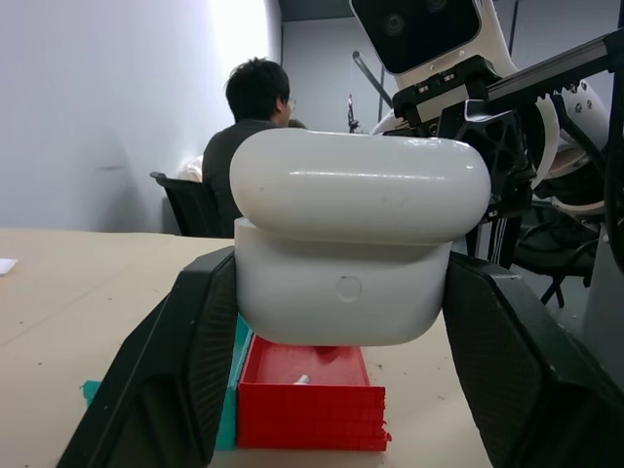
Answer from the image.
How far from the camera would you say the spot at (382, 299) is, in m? I'd estimate 0.086 meters.
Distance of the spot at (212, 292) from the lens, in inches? Depth: 2.9 inches.
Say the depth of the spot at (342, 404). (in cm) It's 19.1 centimeters away.
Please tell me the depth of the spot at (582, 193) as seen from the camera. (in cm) About 24.0 centimeters.
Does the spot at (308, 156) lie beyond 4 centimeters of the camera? Yes
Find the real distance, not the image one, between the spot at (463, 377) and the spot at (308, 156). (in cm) Around 5.8 centimeters.
